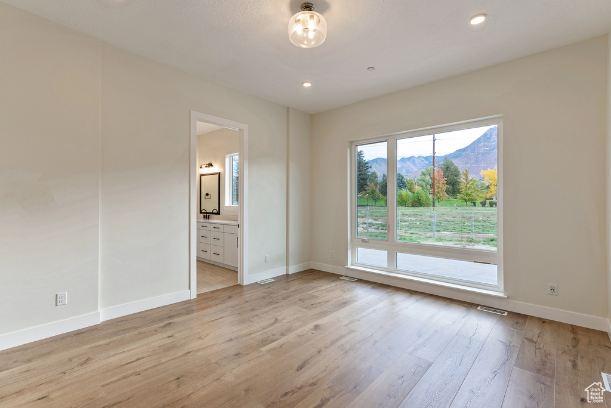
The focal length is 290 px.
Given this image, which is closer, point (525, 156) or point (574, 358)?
point (574, 358)

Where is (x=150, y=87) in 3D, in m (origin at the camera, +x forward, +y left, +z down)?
(3.27, 1.77, -1.33)

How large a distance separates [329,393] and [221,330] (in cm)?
132

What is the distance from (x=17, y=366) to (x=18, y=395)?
44cm

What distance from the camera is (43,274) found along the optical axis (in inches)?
100.0

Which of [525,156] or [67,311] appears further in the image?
[525,156]

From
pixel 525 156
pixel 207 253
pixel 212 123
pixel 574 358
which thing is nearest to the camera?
pixel 574 358

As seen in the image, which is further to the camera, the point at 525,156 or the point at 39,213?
the point at 525,156

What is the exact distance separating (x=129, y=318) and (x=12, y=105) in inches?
86.0

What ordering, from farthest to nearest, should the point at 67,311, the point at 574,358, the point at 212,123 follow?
1. the point at 212,123
2. the point at 67,311
3. the point at 574,358

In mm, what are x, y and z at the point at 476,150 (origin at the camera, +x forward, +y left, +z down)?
(3588, -2140, -669)

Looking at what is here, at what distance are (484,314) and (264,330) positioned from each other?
237 cm

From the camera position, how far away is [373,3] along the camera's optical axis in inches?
90.3

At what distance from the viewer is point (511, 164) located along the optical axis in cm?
322

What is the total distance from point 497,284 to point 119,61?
4930 mm

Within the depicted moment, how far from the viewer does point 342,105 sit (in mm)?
4789

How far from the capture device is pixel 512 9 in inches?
92.4

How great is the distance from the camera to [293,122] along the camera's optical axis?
4992 mm

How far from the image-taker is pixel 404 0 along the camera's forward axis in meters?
2.27

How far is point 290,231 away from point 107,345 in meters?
2.97

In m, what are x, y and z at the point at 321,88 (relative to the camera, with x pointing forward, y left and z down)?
(4.05, -0.22, -1.63)

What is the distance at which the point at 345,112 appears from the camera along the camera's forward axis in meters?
4.81

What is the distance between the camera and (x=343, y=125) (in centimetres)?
485
